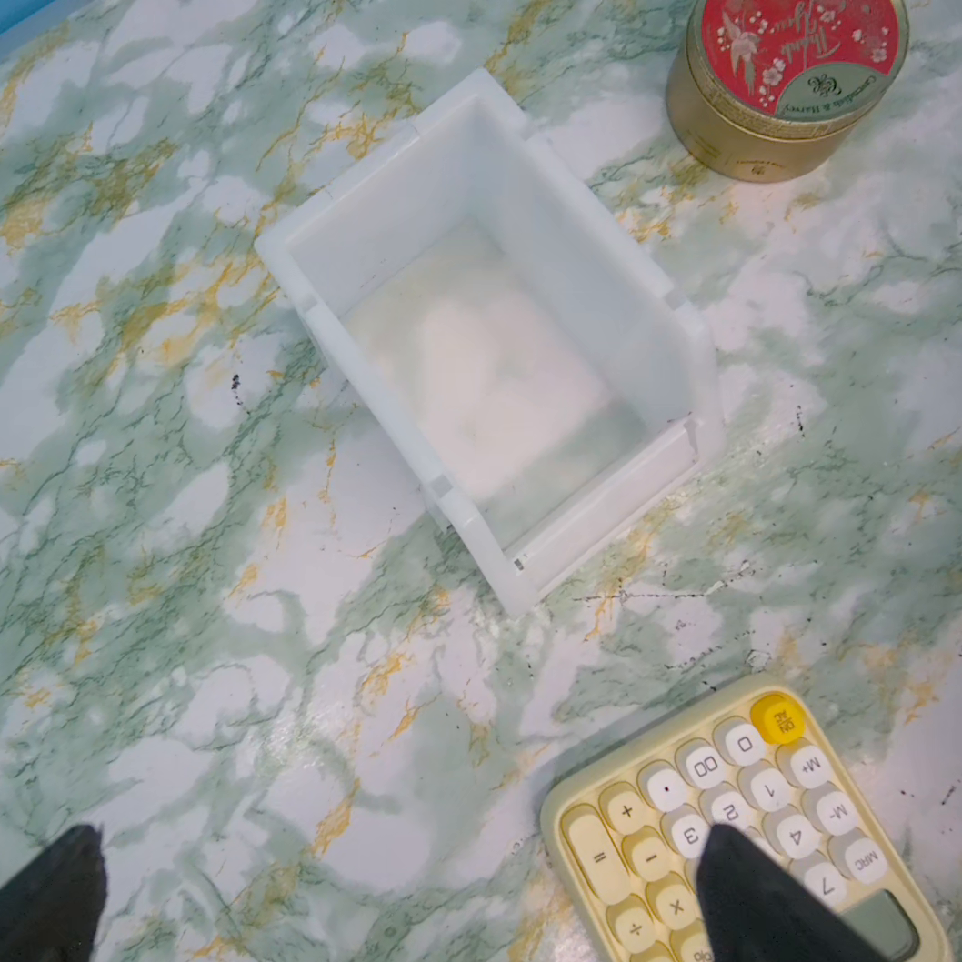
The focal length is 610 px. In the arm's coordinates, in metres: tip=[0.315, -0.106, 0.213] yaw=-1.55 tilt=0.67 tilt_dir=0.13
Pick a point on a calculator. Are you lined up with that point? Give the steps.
Calculator: at (736, 763)
Where the gripper would land if lowered vertically: (423, 714)
Error right in the image ≈ 0.133 m
Error up in the image ≈ -0.017 m
Image right, in the arm's axes = (cos(yaw), sin(yaw)) = (cos(-1.55), sin(-1.55)) = (0.021, -1.000)
Image up, in the arm's axes = (-sin(yaw), cos(yaw)) = (1.000, 0.021)
Move = error right × image right + error up × image up = 0.133 × (0.021, -1.000) + (-0.017) × (1.000, 0.021) = (-0.014, -0.133) m
New position = tip + move = (0.315, -0.106) + (-0.014, -0.133) = (0.301, -0.239) m
Distance to move = √((-0.014)² + (-0.133)²) = 0.134 m
Lined up (within 0.02 m)? 0.134 ≥ 0.02, so no
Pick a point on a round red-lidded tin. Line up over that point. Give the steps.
Round red-lidded tin: at (786, 70)
Where the gripper would land if lowered vertically: (423, 714)
Error right in the image ≈ 0.179 m
Error up in the image ≈ 0.278 m
Image right, in the arm's axes = (cos(yaw), sin(yaw)) = (cos(-1.55), sin(-1.55)) = (0.021, -1.000)
Image up, in the arm's axes = (-sin(yaw), cos(yaw)) = (1.000, 0.021)
Move = error right × image right + error up × image up = 0.179 × (0.021, -1.000) + 0.278 × (1.000, 0.021) = (0.282, -0.173) m
New position = tip + move = (0.315, -0.106) + (0.282, -0.173) = (0.597, -0.279) m
Distance to move = √(0.282² + (-0.173)²) = 0.331 m
Lined up already (within 0.02 m)? 0.331 ≥ 0.02, so no
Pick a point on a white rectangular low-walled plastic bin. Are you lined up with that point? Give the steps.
White rectangular low-walled plastic bin: at (525, 350)
Where the gripper would land if lowered vertically: (423, 714)
Error right in the image ≈ 0.057 m
Error up in the image ≈ 0.169 m
Image right, in the arm's axes = (cos(yaw), sin(yaw)) = (cos(-1.55), sin(-1.55)) = (0.021, -1.000)
Image up, in the arm's axes = (-sin(yaw), cos(yaw)) = (1.000, 0.021)
Move = error right × image right + error up × image up = 0.057 × (0.021, -1.000) + 0.169 × (1.000, 0.021) = (0.170, -0.053) m
New position = tip + move = (0.315, -0.106) + (0.170, -0.053) = (0.485, -0.159) m
Distance to move = √(0.170² + (-0.053)²) = 0.178 m
Lined up (within 0.02 m)? 0.178 ≥ 0.02, so no
